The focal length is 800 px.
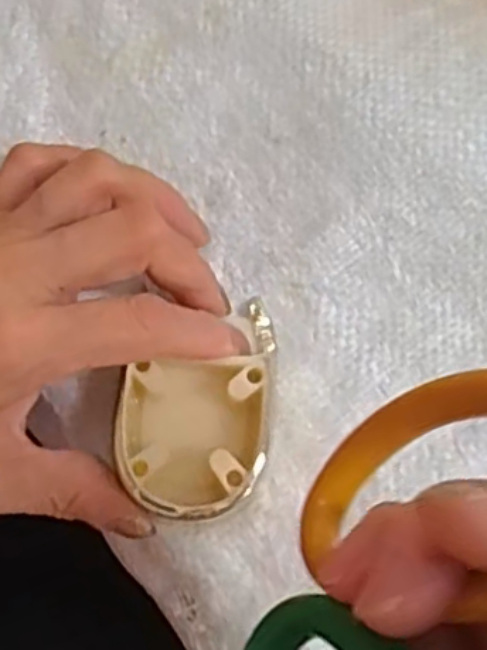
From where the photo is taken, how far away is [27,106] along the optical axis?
0.872ft

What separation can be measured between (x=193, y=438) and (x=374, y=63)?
5.44 inches

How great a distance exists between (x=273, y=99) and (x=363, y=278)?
6.7 cm

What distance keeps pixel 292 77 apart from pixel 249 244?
5.9cm

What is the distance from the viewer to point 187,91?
265mm

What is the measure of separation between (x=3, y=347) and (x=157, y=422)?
0.215 feet

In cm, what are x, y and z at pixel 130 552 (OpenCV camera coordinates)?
(-3.7, 7.3, 27.4)

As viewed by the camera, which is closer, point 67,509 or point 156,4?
point 67,509

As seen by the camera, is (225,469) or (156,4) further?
(156,4)

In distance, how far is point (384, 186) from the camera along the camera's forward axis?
0.264 metres

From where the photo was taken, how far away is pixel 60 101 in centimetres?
26.7

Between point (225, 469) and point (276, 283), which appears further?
point (276, 283)

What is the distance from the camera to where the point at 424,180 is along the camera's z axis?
0.265m

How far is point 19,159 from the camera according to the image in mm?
242

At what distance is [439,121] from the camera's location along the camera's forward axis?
0.865ft

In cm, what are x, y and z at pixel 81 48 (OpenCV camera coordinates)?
(-5.7, -9.7, 26.7)

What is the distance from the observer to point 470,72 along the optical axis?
266 millimetres

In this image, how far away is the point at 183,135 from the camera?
0.873 feet

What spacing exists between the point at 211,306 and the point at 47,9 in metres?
0.124

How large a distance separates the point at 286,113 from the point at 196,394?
0.098 metres

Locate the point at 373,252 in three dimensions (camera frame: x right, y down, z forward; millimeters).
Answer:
(43, -25, 267)
